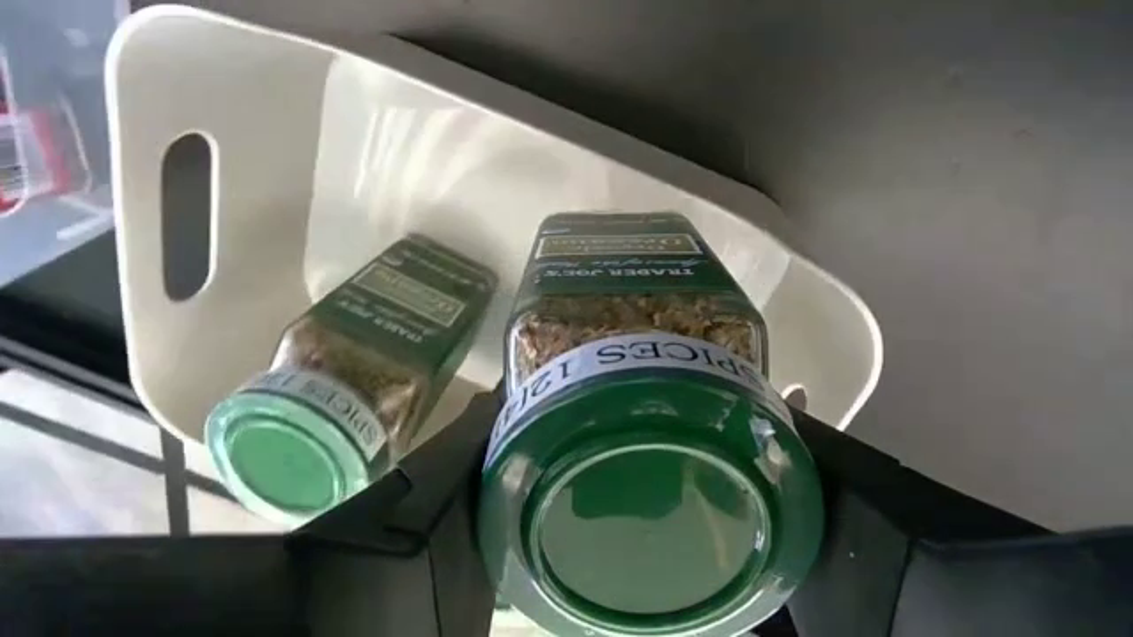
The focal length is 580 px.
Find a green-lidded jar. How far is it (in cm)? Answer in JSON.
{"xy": [308, 432], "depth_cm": 13.8}
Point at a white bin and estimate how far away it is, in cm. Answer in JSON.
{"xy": [383, 147], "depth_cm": 21.2}
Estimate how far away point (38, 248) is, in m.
0.209
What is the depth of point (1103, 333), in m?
0.192
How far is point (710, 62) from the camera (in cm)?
18.1
